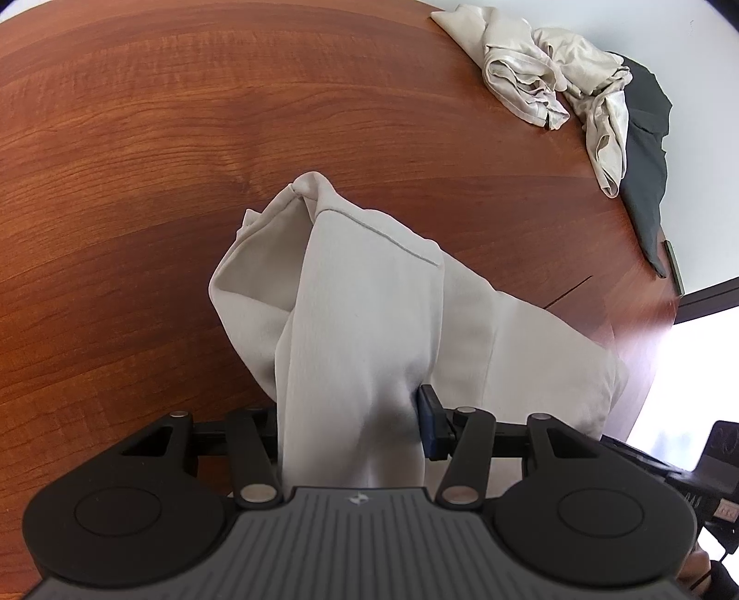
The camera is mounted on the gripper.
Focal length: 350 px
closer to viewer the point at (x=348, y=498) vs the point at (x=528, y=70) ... The point at (x=348, y=498).
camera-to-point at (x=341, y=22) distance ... 25.9 cm.
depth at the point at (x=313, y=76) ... 22.2 cm.
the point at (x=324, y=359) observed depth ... 10.1 cm.
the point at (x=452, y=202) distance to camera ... 25.0 cm.
